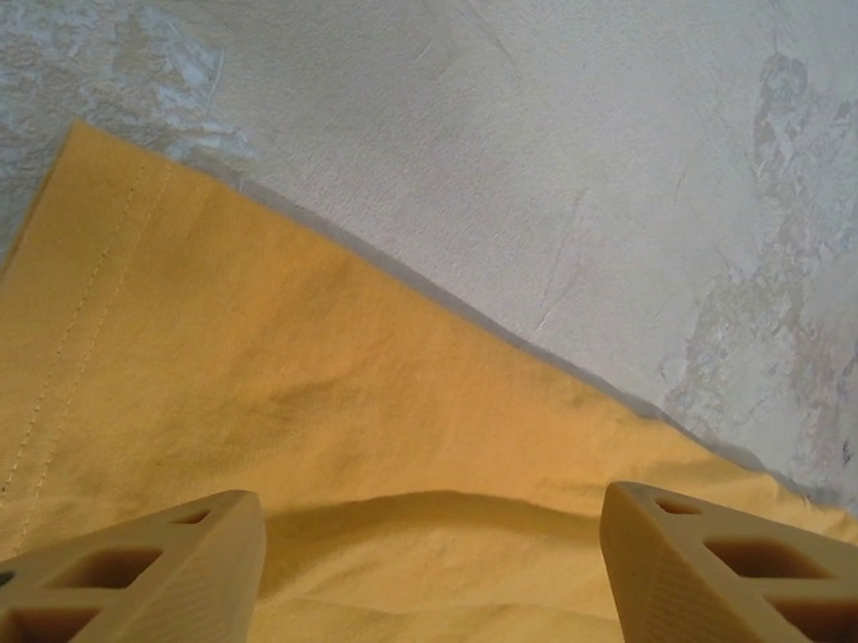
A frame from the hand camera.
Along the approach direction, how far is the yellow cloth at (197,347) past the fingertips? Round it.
6 centimeters.
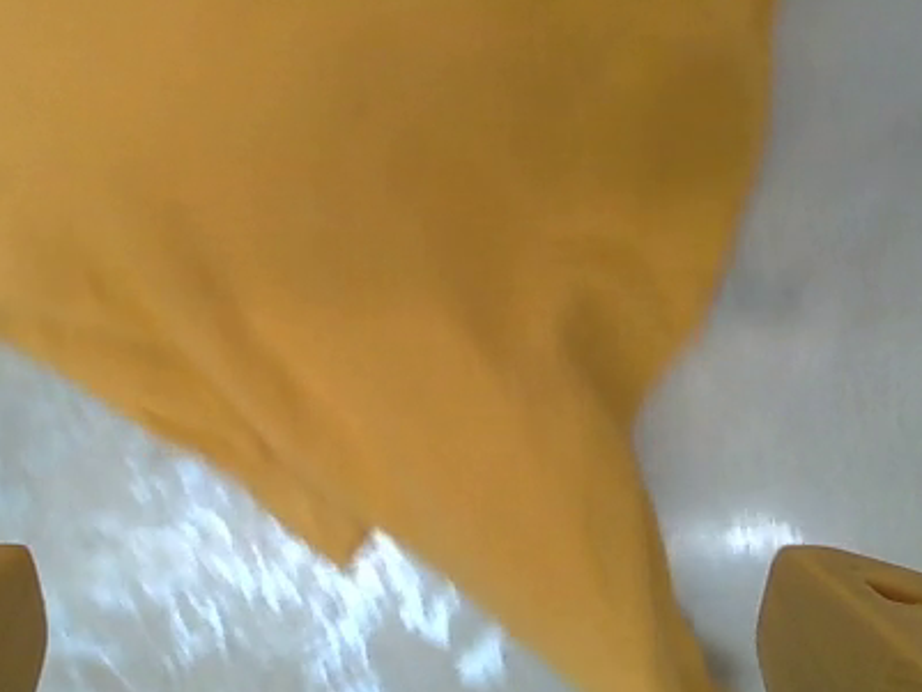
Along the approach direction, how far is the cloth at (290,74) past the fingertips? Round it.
13 centimeters.
